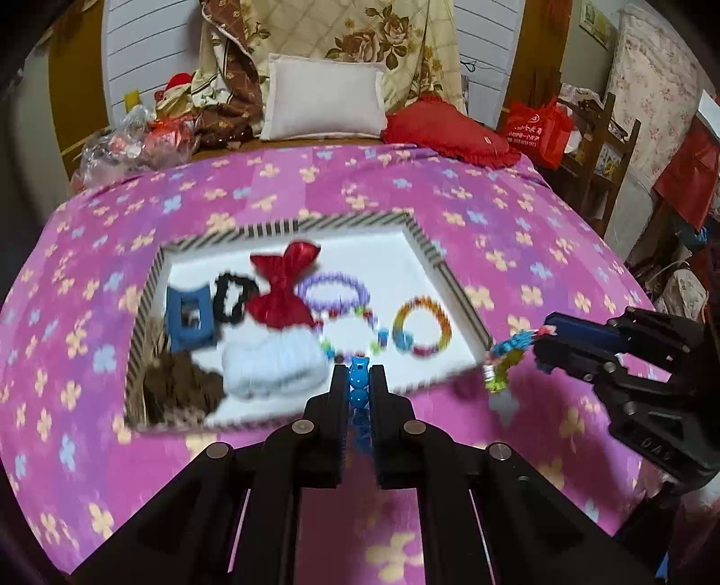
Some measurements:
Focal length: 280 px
the white pillow near (324, 98) to the red cushion near (450, 128) straight line: 40.1 cm
which nearer the white scrunchie near (270, 365) vs the red cushion near (450, 128): the white scrunchie
the red bow near (281, 288) depth (from camera): 27.1 cm
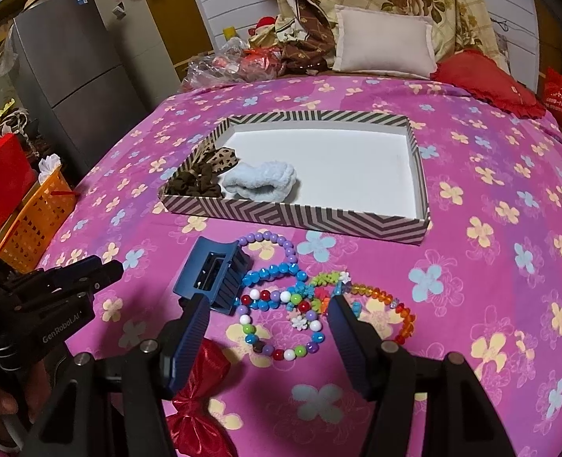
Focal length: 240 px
the blue clip near (215, 278) to pixel (97, 154) straight line: 134.0 cm
which nearer the blue clip near (215, 278) vs pixel (209, 229): the blue clip near (215, 278)
pixel (326, 108) depth (from camera): 43.5 cm
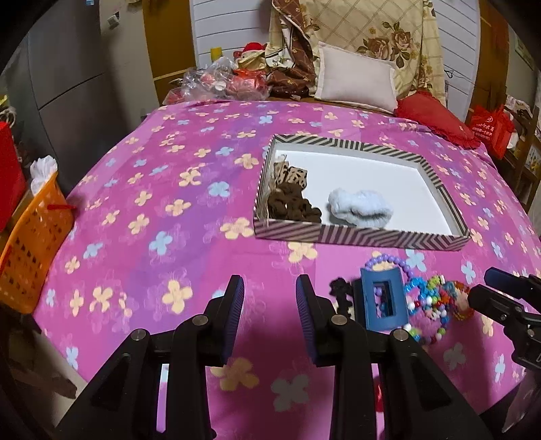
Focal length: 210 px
the striped tray near (358, 235) to pixel (133, 241) straight line: 31.5 cm
which nearer pixel (273, 404) vs the striped tray near (358, 235): pixel (273, 404)
pixel (282, 175) depth (from camera): 28.8 cm
